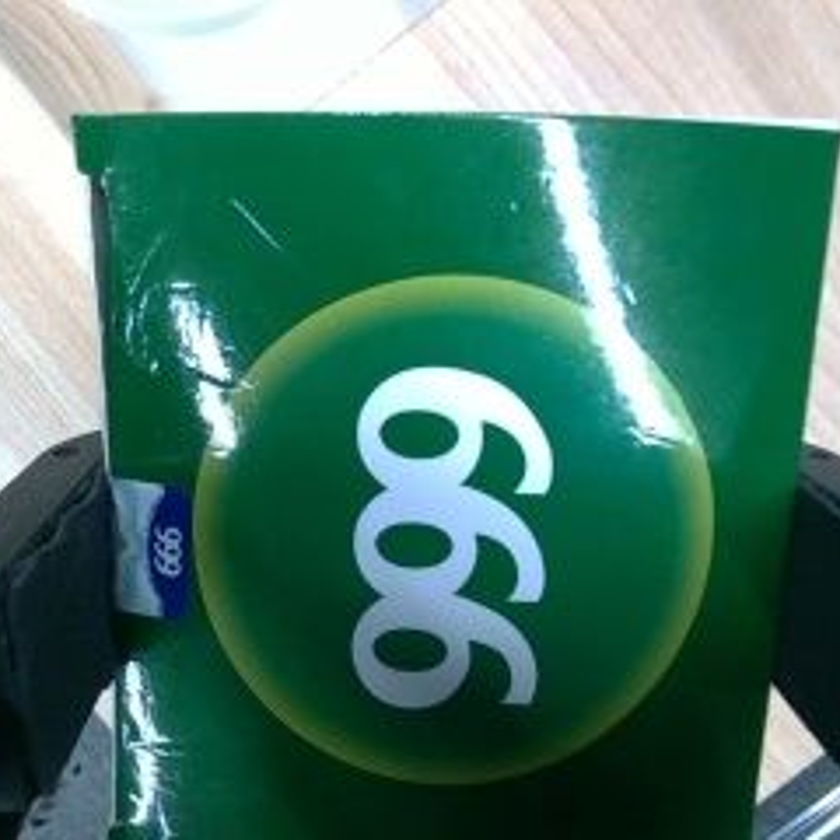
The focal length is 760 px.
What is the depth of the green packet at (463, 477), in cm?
7.8
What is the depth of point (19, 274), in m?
0.228
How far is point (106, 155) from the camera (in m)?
0.073
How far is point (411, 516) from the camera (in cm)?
7.7
